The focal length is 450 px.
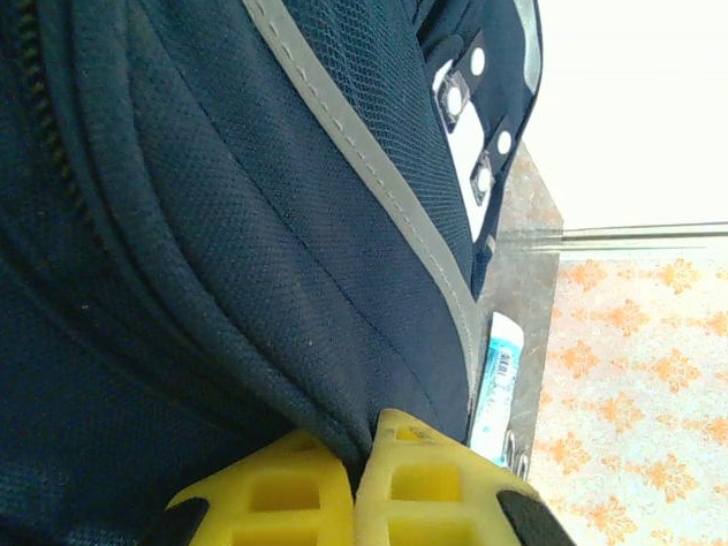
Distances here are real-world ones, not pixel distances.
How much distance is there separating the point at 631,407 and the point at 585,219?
0.293m

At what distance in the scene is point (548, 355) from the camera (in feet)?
2.413

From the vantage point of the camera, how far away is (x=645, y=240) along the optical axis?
2.294 feet

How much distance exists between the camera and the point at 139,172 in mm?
59

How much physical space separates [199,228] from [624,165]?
65.4 cm

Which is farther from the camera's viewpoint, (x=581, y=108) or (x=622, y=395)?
(x=622, y=395)

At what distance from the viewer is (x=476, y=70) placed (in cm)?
25.7

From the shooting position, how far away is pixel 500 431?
51.0cm

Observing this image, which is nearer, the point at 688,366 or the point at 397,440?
the point at 397,440

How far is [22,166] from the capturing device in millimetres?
59

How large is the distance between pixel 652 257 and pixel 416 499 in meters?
0.770

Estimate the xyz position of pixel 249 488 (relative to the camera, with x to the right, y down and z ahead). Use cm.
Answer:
(-1.7, 3.1, 6.5)

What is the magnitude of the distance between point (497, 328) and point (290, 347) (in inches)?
18.22

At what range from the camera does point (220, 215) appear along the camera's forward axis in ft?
0.211

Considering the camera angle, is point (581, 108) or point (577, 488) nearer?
point (581, 108)

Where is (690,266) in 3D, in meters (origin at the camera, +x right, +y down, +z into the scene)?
(0.480, -0.009, 0.664)

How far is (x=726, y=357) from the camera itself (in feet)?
1.960
